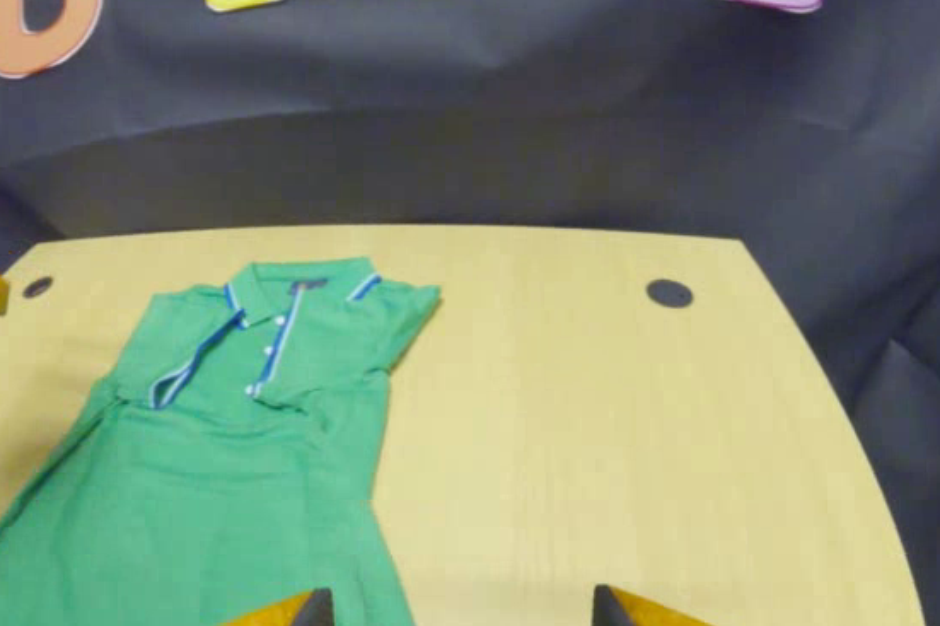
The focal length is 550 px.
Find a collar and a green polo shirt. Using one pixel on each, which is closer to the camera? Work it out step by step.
Collar: at (260, 292), depth ≈ 56.5 cm
Green polo shirt: at (191, 514), depth ≈ 34.7 cm
Compare the depths: 34.7 < 56.5
Closer: green polo shirt
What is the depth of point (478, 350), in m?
0.491
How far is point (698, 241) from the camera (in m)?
0.652
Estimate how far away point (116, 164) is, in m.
0.629
